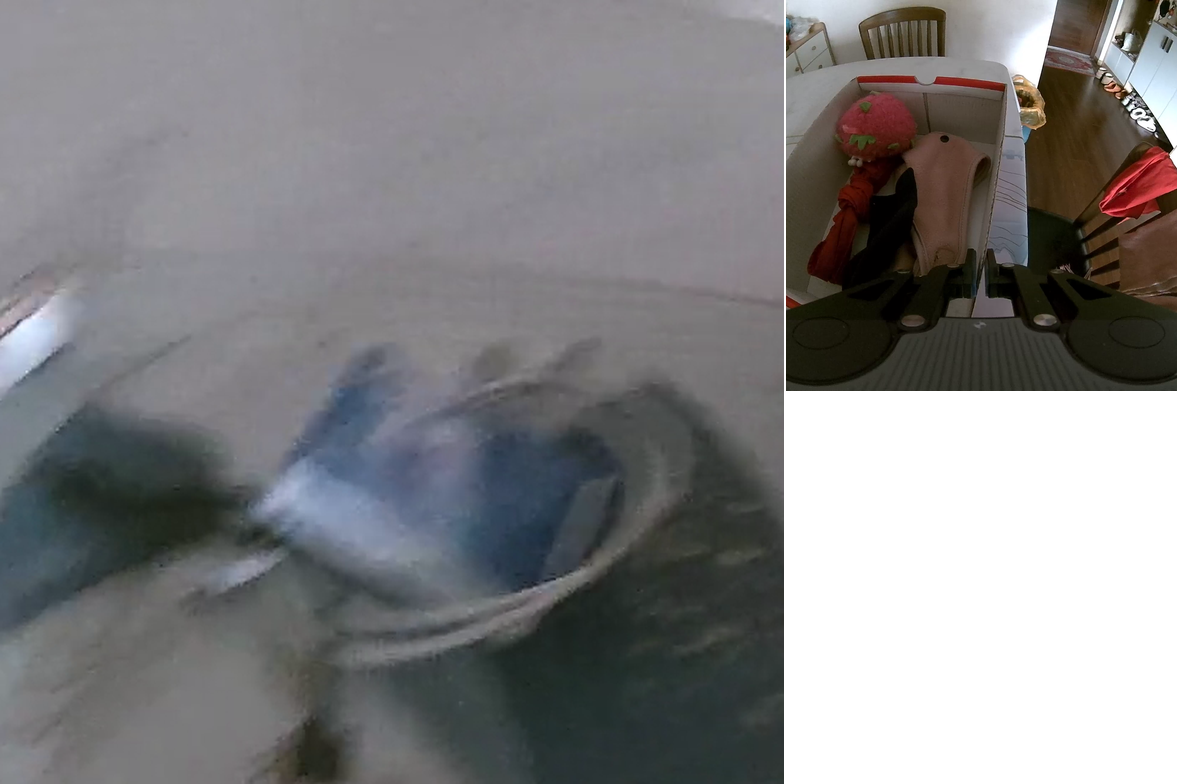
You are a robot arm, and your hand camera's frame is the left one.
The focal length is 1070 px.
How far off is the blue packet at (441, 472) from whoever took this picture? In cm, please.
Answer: 27.6 cm
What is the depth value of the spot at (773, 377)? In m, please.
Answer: 0.361 m
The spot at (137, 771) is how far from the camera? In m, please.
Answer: 0.250 m
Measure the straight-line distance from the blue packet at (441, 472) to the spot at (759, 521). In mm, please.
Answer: 108 mm
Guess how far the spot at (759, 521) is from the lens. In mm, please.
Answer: 313 mm
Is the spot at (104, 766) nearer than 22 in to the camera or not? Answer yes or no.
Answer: yes
